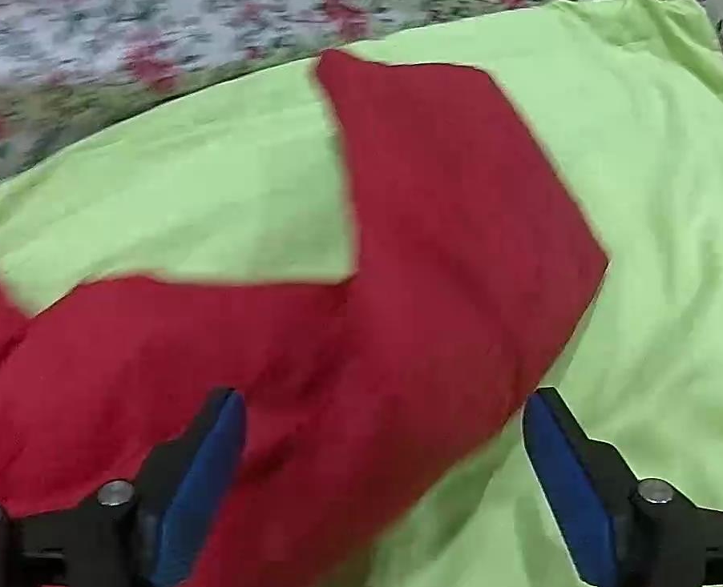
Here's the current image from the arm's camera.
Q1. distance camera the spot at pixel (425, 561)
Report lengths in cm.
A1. approximately 15.3 cm

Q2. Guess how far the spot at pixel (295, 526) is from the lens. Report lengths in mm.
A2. approximately 135 mm

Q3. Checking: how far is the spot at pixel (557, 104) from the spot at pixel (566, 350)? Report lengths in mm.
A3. approximately 171 mm

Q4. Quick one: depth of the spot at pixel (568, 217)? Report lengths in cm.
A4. approximately 21.2 cm

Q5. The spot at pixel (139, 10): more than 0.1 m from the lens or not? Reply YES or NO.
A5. YES

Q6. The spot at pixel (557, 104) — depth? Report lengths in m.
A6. approximately 0.278 m

